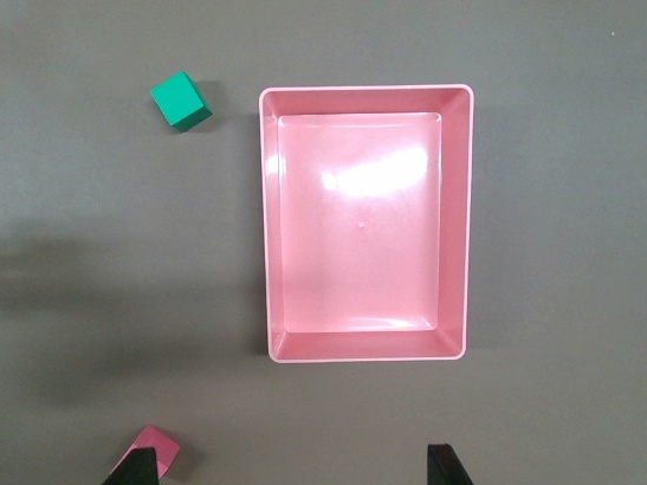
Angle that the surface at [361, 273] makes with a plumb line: 90°
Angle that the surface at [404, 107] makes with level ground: 82°
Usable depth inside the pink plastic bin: 88 mm
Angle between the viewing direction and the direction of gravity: 5°
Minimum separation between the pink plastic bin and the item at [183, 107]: 74 mm
